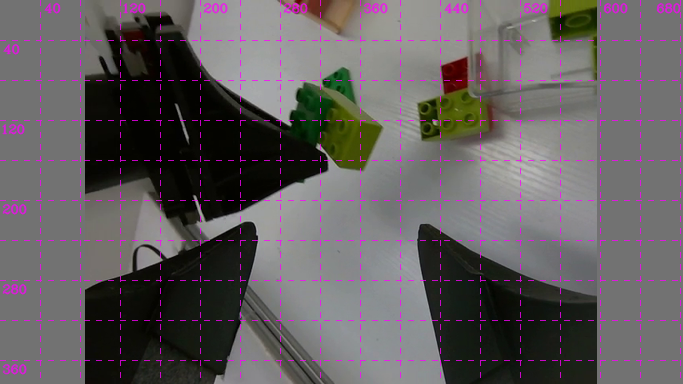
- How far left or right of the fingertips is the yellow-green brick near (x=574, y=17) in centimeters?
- right: 14.9 cm
